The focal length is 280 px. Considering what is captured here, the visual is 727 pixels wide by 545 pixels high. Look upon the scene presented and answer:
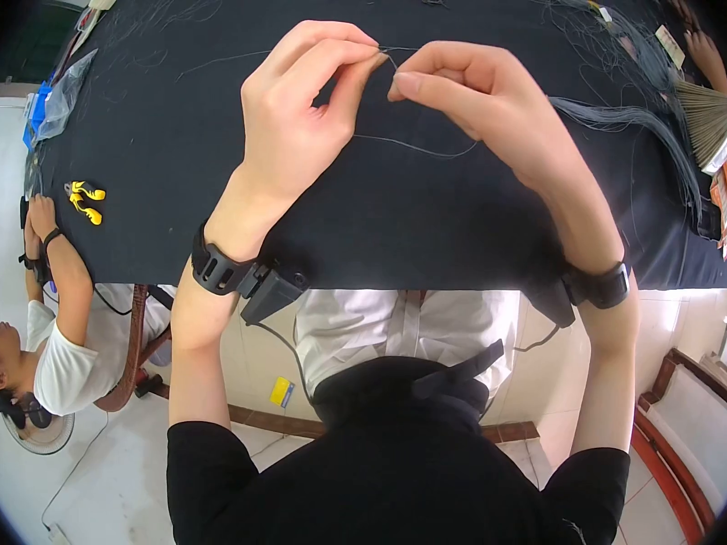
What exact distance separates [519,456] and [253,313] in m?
1.078

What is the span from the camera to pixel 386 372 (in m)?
0.388

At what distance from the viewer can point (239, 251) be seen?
17.9 cm

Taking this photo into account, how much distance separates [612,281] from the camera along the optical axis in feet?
0.470

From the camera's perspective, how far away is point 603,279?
14.9cm

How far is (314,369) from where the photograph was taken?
429 millimetres

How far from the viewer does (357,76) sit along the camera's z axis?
0.398 feet

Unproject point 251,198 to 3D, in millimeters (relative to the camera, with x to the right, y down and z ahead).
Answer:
(-69, -46, 158)

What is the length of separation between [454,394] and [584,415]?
0.690 feet

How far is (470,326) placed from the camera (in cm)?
40.7

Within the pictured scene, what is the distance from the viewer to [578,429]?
0.172 meters

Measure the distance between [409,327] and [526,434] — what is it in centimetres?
90.5

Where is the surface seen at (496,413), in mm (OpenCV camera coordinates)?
(550, 575, 944)

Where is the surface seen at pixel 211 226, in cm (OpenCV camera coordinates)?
(-11.0, -3.4, 18.0)

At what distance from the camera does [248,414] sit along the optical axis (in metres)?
1.148
